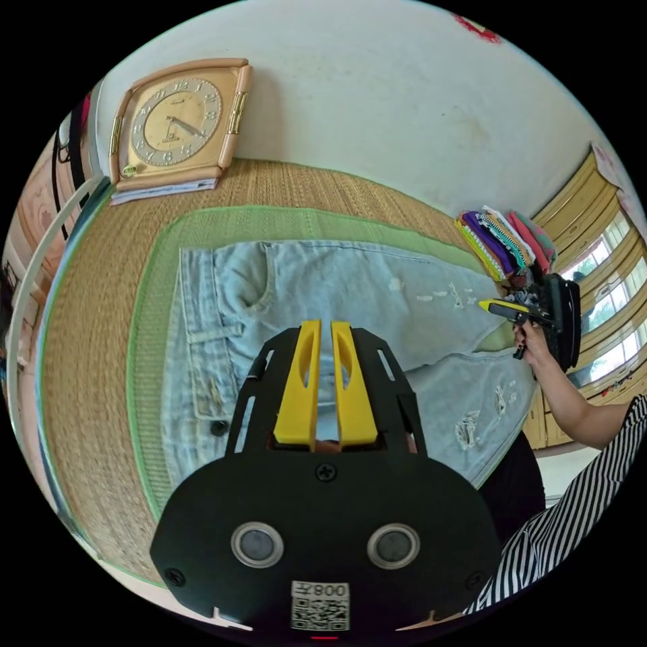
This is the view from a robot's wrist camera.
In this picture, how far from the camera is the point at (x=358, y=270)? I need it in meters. 0.417
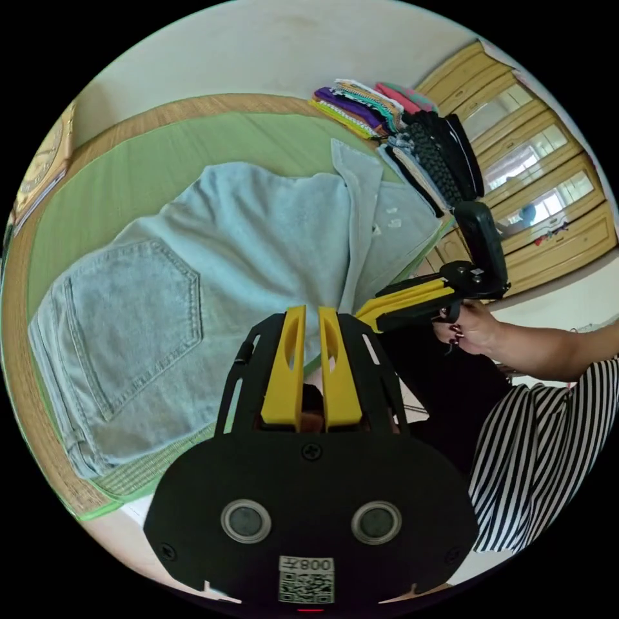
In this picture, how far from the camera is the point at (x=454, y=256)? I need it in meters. 1.523
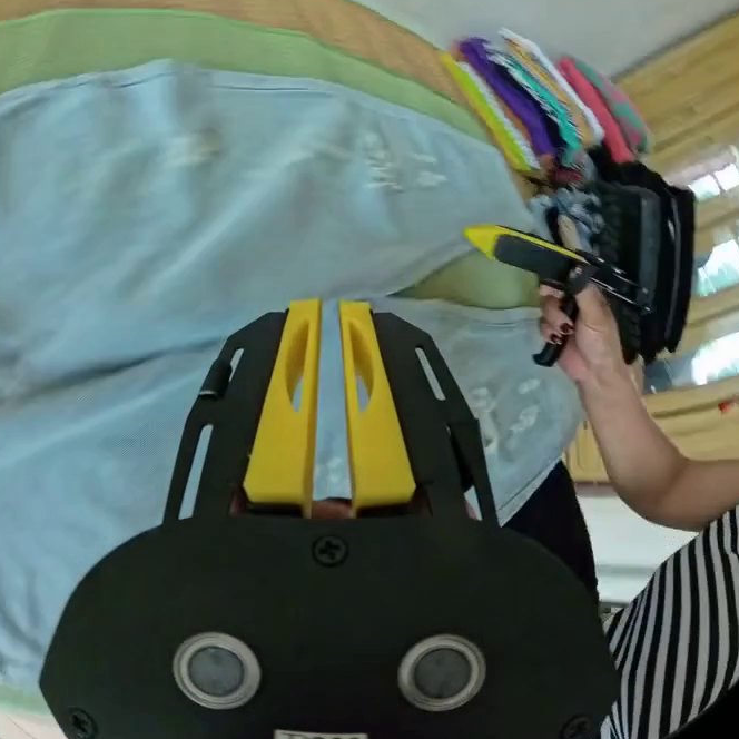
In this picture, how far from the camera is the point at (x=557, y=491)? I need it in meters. 0.494
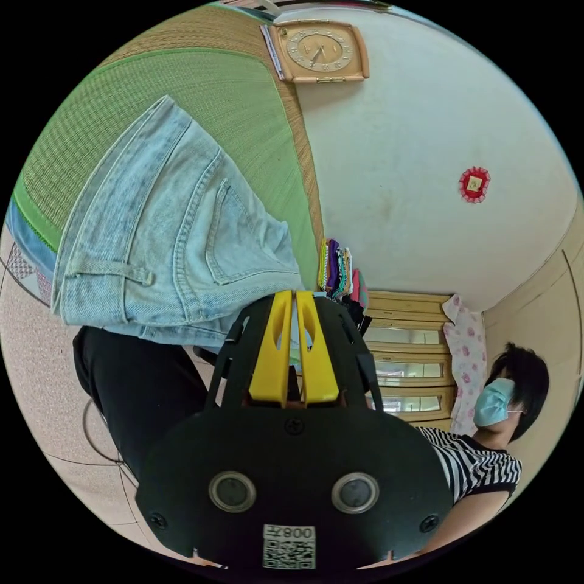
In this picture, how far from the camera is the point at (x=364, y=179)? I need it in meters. 0.959
